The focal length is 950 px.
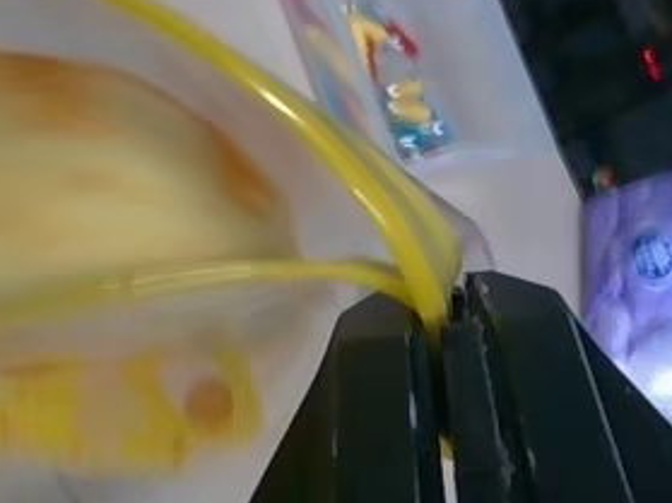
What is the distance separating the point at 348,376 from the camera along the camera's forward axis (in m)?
0.077

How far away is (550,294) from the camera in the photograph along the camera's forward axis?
86mm

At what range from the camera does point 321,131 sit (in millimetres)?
105

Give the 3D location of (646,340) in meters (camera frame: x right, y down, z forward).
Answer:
(0.146, 0.042, 0.437)

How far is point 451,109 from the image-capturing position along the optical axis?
41.6cm

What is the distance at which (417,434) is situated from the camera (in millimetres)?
71

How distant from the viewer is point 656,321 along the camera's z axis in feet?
1.437

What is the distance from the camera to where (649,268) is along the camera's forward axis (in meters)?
0.451

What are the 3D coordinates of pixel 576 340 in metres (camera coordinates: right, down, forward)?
(0.020, 0.007, 0.078)

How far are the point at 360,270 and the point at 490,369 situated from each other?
2.3cm

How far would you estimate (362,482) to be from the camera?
67mm

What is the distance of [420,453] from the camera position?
7.0cm

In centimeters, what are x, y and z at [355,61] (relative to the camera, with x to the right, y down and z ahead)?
(0.8, -7.3, 36.1)
